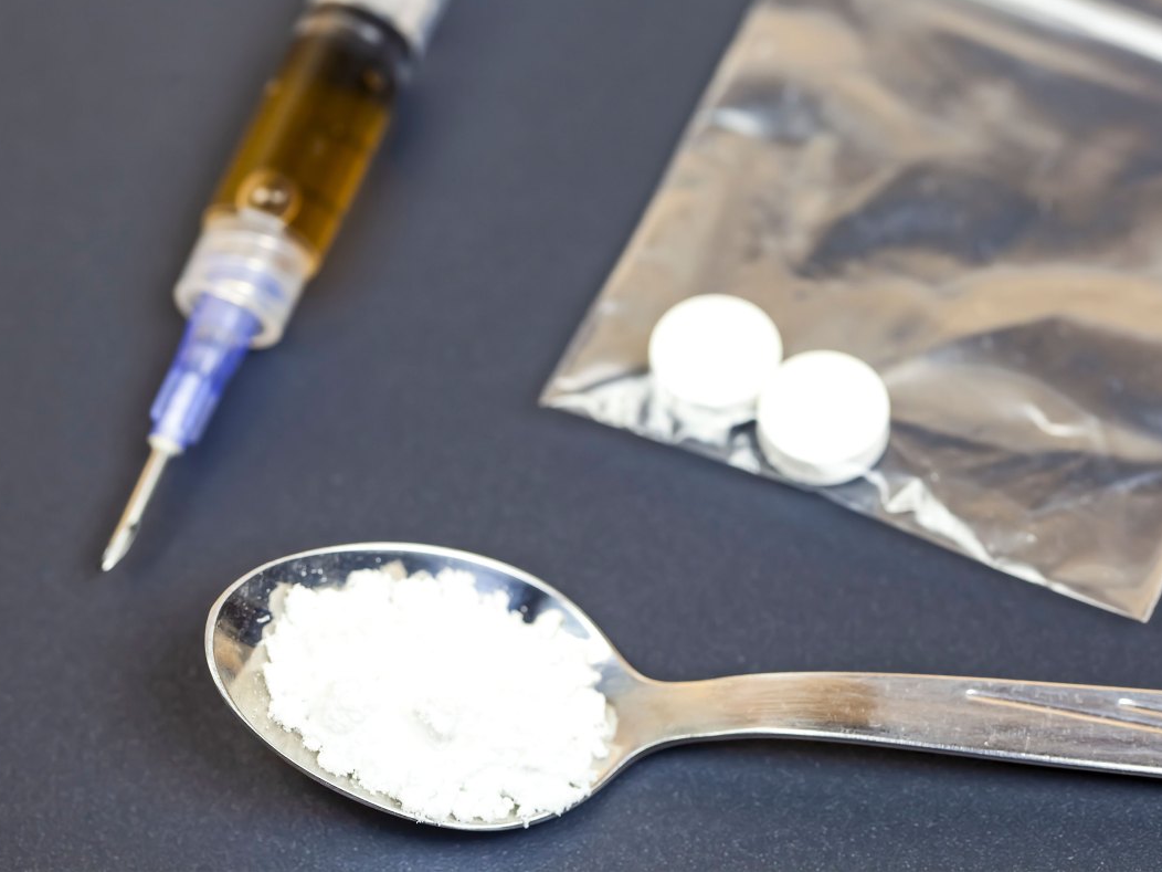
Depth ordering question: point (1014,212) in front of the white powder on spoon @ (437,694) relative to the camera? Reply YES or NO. NO
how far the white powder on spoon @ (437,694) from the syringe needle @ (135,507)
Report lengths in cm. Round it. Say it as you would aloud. three centimetres
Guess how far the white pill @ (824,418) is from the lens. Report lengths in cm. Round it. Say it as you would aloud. fifteen centimetres
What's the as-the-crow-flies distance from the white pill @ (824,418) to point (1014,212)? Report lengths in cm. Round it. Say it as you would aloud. three centimetres
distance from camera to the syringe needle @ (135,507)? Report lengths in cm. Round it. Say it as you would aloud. fifteen centimetres
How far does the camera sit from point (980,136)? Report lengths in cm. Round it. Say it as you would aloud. sixteen centimetres
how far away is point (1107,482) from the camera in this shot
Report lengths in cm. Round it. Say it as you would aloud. fifteen centimetres
